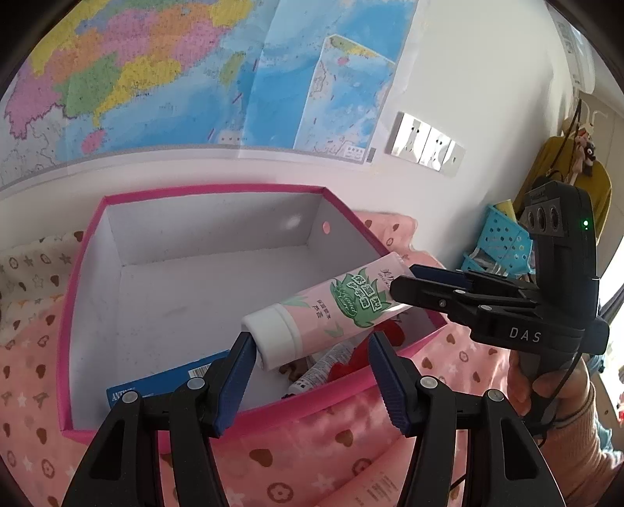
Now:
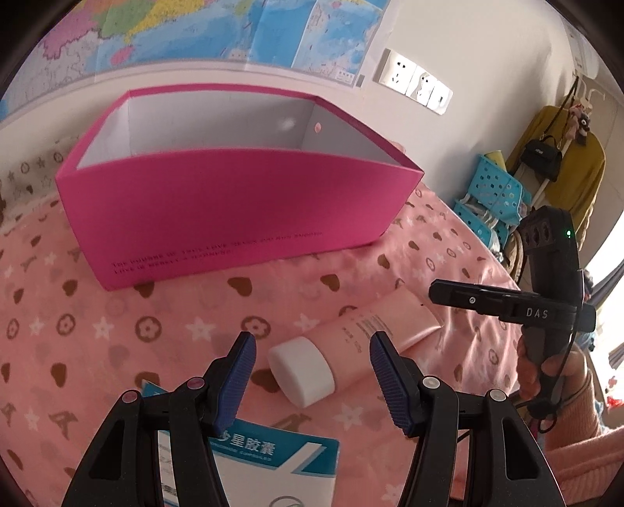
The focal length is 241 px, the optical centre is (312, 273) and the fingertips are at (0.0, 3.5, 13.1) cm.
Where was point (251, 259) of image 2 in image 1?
[268, 425]
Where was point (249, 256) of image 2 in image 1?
[266, 422]
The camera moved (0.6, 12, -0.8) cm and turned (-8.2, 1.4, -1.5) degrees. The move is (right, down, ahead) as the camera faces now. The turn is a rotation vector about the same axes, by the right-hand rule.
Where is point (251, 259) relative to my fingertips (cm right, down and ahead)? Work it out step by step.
Same point in image 1: (268, 425)
Lens distortion: too large to triangulate
Depth by eye: about 19.6 cm
Right of the camera: about -5.1 cm
Down from the camera: about -1.2 cm
Offset = (right, down, depth) - fingertips = (-5.1, -1.2, 19.6) - (0.0, 3.5, 13.1) = (-5.1, -4.7, 6.5) cm
Between the fingers? no
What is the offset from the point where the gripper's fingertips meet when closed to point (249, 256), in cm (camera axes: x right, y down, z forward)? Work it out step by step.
Same point in image 1: (266, 422)
Lens distortion: too large to triangulate
Depth by eye: about 19.2 cm
Right of the camera: about -5.2 cm
Down from the camera: about -1.4 cm
Offset = (right, down, depth) - fingertips = (-5.2, -1.4, 19.2) - (0.0, 3.5, 13.1) = (-5.2, -4.9, 6.1) cm
Between the fingers? no
